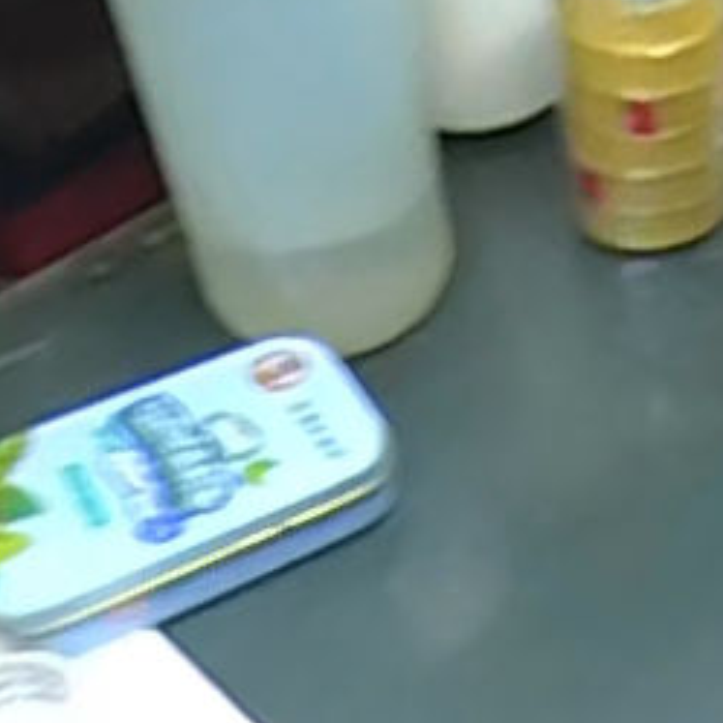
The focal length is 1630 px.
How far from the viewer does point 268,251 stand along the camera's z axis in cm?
46.4

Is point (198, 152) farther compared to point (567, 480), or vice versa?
point (567, 480)

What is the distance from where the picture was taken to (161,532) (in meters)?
0.409

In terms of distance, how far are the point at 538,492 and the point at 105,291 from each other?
15.1 centimetres

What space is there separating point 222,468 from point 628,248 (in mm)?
152

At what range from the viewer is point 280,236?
0.460 m

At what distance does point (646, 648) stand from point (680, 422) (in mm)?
78

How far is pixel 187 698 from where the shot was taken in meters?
0.393

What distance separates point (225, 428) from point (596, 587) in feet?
0.502

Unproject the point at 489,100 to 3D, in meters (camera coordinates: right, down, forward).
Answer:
(0.041, -0.082, 0.527)

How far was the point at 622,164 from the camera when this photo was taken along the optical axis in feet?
1.569

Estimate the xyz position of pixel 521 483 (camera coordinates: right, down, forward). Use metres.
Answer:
(0.052, 0.040, 0.534)

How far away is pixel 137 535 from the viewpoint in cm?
40.9

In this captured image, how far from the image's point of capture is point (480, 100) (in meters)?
0.527

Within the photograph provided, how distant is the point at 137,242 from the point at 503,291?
0.393 ft

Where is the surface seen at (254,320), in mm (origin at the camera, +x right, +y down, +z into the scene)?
(-30, -11, 482)

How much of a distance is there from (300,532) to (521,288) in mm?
159

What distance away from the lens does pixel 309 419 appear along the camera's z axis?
1.418 ft

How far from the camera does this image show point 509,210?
1.795 feet
